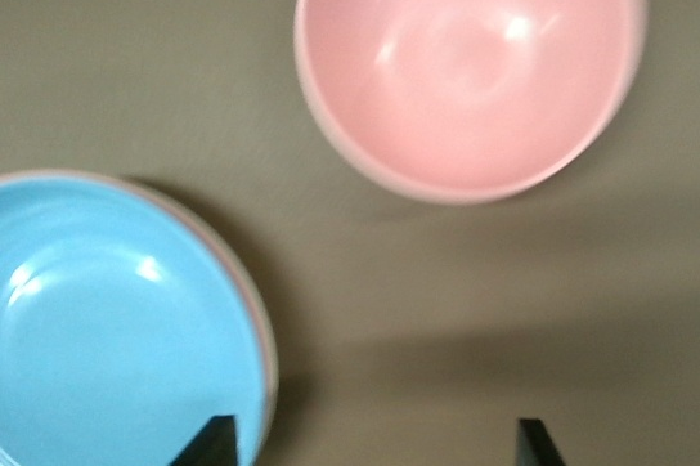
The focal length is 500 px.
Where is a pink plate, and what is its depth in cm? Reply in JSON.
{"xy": [465, 66], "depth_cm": 24.2}
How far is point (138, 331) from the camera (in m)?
0.28
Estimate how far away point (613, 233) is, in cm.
25.9
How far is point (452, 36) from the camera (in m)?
0.24
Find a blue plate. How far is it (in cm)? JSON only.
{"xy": [135, 336], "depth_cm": 27.5}
